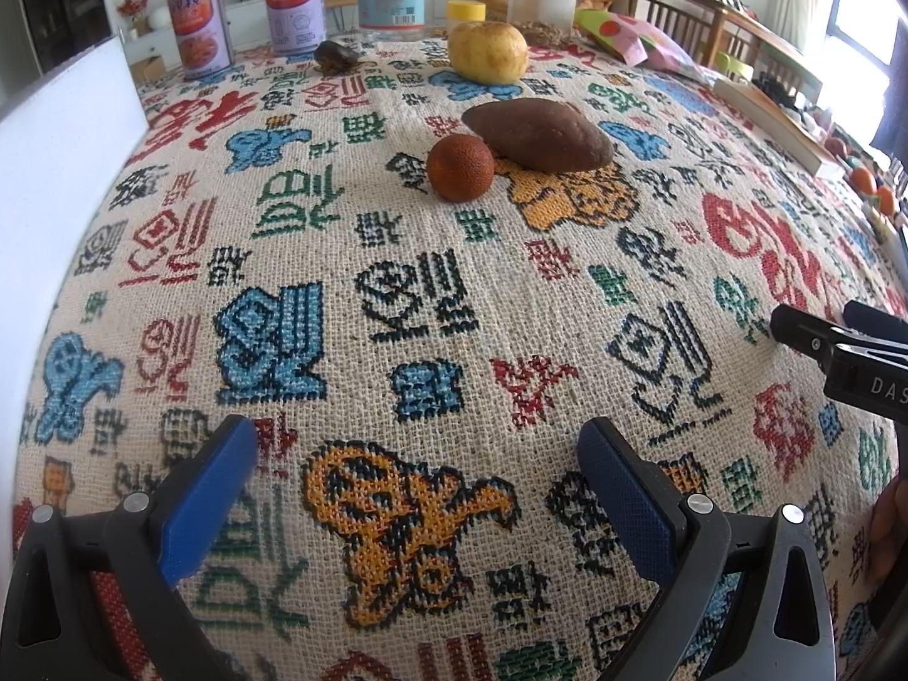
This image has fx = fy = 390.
If this image loads line by line from the bottom up, which of the small orange fruit at (459, 167) or the small dark fruit at (337, 56) appears on screen first? Answer: the small orange fruit
In a camera frame with z pointing forward, is the z-offset from the small dark fruit at (337, 56) to the brown sweet potato positive or negative? Answer: negative
To keep a tool well away from the small dark fruit at (337, 56), on which side of the brown sweet potato should it wait, right or left in the image? Answer: right
From the camera's view, which of the two is not the leftmost: the brown sweet potato or the small dark fruit at (337, 56)? Answer: the brown sweet potato
